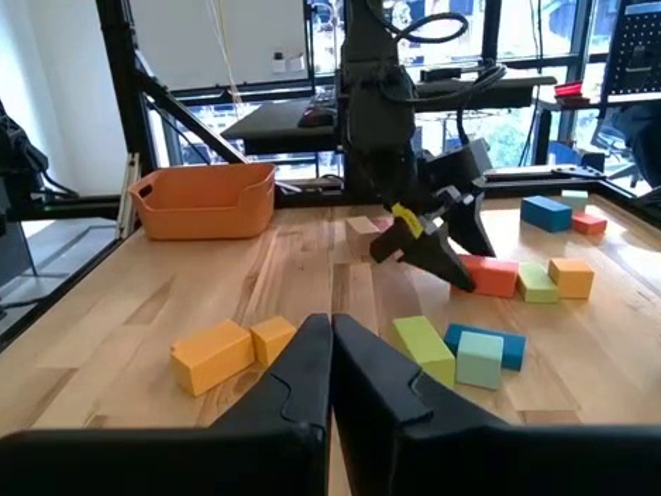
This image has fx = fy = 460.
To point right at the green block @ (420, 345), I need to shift 0.09m to the right and 0.13m down.
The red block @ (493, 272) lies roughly 0.39m from the fingertips.
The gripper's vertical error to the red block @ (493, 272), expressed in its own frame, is 0.12m down.
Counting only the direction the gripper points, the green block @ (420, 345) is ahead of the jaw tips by 0.20m.
